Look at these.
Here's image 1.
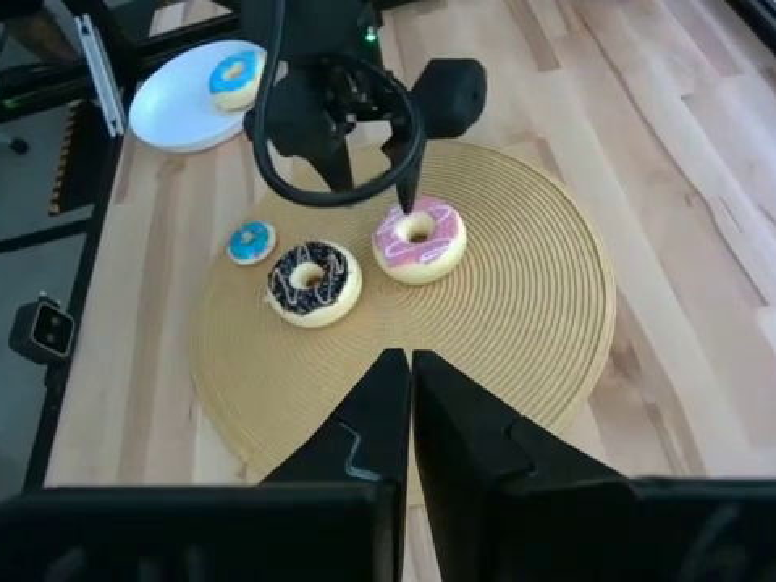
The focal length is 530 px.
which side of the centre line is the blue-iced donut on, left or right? left
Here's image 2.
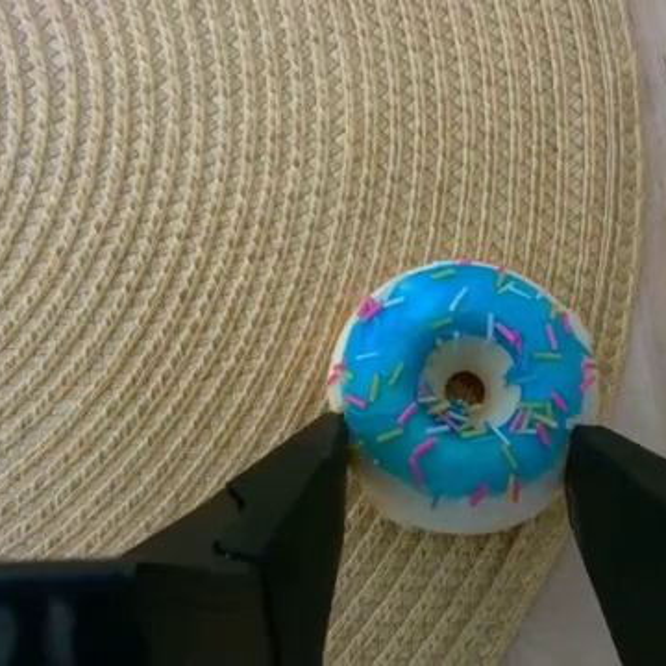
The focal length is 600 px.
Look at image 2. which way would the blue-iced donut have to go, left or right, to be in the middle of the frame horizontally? left
